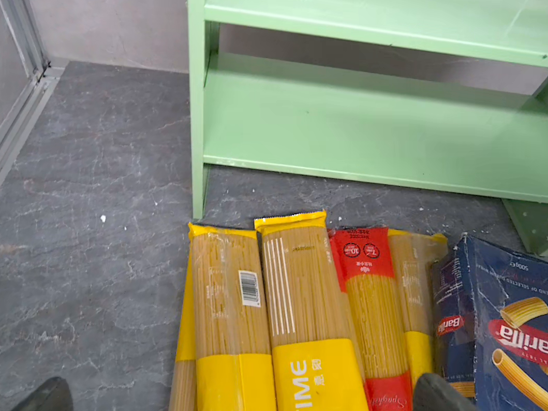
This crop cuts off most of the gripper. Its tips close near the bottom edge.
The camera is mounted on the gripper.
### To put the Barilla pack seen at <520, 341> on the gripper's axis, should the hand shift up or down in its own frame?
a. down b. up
a

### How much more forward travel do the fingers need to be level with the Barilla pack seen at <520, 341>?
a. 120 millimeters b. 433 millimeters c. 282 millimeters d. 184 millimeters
d

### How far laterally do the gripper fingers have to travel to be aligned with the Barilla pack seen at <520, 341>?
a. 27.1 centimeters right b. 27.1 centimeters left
a

